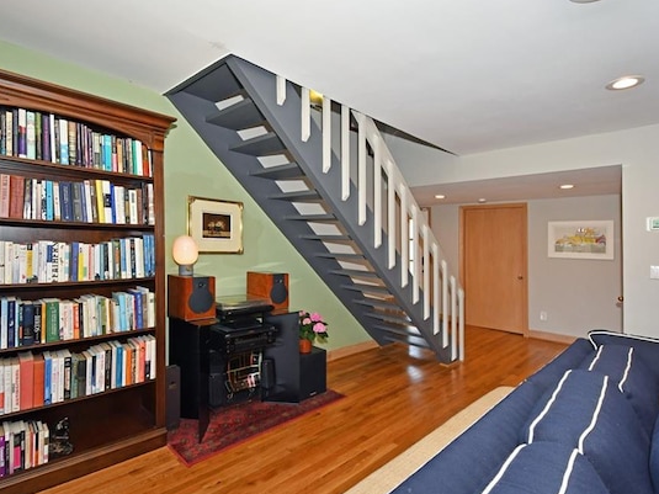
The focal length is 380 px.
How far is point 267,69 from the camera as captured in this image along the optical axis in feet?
7.12

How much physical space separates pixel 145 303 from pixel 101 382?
0.50 meters

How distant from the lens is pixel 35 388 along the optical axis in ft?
6.19

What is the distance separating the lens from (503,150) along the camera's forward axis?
387 cm

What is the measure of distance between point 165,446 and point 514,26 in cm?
297

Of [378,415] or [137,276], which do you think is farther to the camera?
[378,415]

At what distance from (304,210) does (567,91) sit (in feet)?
7.26

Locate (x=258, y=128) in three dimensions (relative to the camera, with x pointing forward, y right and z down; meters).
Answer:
(3.24, -0.62, -1.02)

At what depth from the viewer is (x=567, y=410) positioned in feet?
3.86

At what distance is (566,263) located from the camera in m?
5.40

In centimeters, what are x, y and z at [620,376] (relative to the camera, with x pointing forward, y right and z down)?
(159, 114, 51)

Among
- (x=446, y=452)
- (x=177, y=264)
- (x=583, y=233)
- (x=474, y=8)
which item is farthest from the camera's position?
(x=583, y=233)

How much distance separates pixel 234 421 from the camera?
2709 mm

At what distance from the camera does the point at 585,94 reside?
99.8 inches

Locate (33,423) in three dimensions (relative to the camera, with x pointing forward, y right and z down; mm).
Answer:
(1971, -1600, 952)

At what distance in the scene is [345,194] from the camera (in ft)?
9.10

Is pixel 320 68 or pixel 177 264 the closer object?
pixel 320 68

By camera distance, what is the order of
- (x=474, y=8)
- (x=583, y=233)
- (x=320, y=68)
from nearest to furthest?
(x=474, y=8) < (x=320, y=68) < (x=583, y=233)

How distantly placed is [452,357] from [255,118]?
124 inches

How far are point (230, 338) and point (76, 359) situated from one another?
917 millimetres

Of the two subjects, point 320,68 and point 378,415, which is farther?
point 378,415

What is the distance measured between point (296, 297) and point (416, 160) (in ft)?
7.03

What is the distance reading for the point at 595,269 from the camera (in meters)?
5.17
